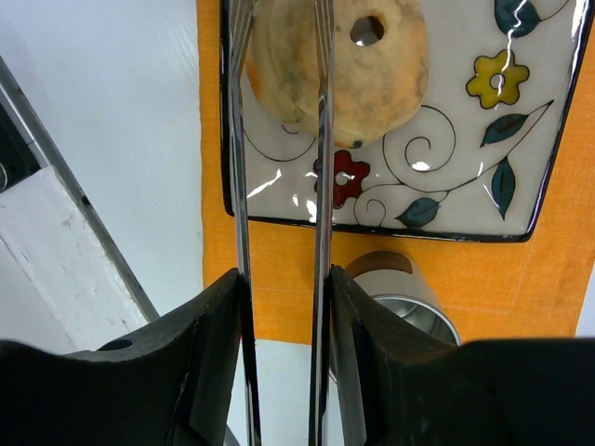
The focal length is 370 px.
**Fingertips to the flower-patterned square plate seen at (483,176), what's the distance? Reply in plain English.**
Distance from the fingertips to the flower-patterned square plate seen at (483,176): 16.2 cm.

